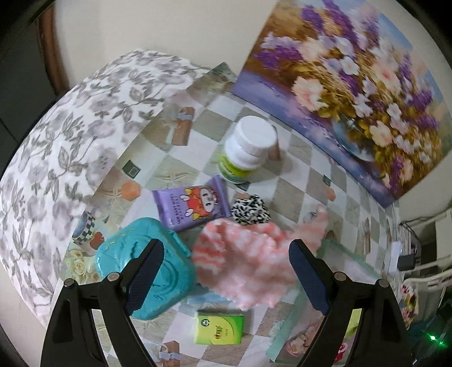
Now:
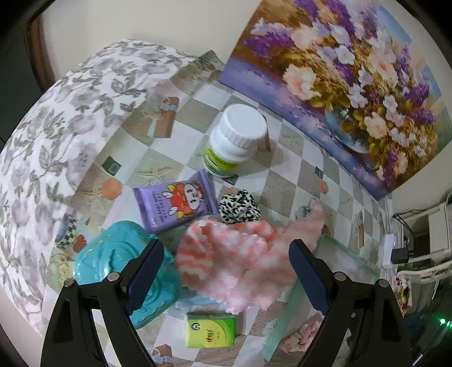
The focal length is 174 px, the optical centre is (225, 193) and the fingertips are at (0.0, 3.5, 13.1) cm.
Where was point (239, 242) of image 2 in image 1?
[251, 240]
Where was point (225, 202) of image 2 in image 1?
[237, 206]
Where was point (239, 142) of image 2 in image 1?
[252, 151]
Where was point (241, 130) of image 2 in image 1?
[253, 140]
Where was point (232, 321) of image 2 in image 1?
[241, 319]
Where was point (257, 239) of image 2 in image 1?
[266, 238]
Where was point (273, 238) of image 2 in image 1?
[282, 239]
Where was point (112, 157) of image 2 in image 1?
[132, 161]
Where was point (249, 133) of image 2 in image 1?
[261, 143]
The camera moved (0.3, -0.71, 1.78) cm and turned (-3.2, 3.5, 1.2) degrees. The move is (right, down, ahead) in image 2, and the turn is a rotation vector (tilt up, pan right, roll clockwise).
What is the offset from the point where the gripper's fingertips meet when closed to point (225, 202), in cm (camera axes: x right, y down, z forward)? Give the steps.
Same point in image 1: (237, 206)
Lens distortion: small
Corrected for the turn = (237, 206) rotated by (3.2, -3.5, -1.2) degrees = (226, 196)
Disparity in y = 196 - 202 = -6 px, too small to triangulate
Depth by eye ≈ 21.4 cm
Right of the camera = (x - centre x) · depth / focal length = (225 - 225) · 21.4 / 174 = 0.0 cm
Down from the camera = (y - centre y) · depth / focal length = (202 - 193) · 21.4 / 174 = 1.1 cm
From the fingertips = (right, down, depth) - fingertips = (0.0, 1.1, 21.4) - (0.0, 3.5, 13.1) = (0.0, -2.4, 8.3) cm
If I closed now, would that point be between the fingertips? no
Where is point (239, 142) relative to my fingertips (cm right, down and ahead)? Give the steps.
Same point in image 1: (252, 151)
Lens distortion: small
Corrected for the turn = (252, 151) rotated by (3.2, -3.5, -1.2) degrees = (241, 140)
Disparity in x = 241 - 239 = 2 px, too small to triangulate
Depth by eye ≈ 17.0 cm
Right of the camera ≈ 1.5 cm
Down from the camera ≈ -5.2 cm
From the fingertips = (right, down, depth) - fingertips = (1.5, -5.2, 17.0) - (0.0, 3.5, 13.1) = (1.5, -8.7, 3.9) cm
If I closed now, would that point be between the fingertips? no
